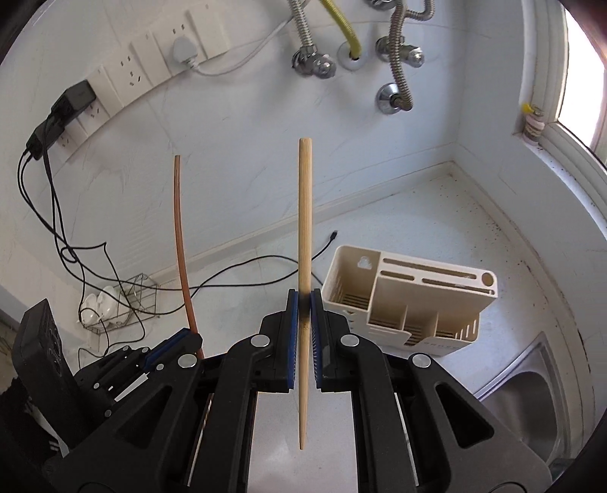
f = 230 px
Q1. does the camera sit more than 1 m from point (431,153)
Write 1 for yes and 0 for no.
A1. 0

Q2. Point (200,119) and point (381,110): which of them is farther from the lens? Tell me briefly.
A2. Farther: point (381,110)

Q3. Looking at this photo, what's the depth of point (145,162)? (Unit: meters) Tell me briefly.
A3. Around 0.313 m.

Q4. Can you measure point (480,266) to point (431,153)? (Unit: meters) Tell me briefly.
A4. approx 0.294 m

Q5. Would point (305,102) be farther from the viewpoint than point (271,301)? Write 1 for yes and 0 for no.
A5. 0

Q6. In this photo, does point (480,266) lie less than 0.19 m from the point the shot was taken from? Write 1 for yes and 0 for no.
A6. 0

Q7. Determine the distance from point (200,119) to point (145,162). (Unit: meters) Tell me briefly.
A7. They're about 0.122 m apart.

